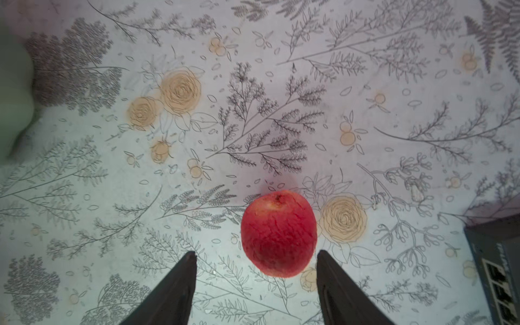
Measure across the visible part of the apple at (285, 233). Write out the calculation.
Physical size ≈ 4.7 cm
Opposite edges: (241, 236), (316, 232)
Size in the image = sqrt((316 - 241)^2 + (236 - 232)^2) = 75 px
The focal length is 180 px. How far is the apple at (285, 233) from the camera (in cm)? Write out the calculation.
Distance = focal length * physical size / size in the image = 180 * 4.7 / 75 = 11.3 cm
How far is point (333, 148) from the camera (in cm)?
15.9
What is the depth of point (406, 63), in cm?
15.7
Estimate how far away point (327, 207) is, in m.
0.16
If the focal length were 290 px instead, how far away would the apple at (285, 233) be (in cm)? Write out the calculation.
Distance = focal length * physical size / size in the image = 290 * 4.7 / 75 = 18.2 cm
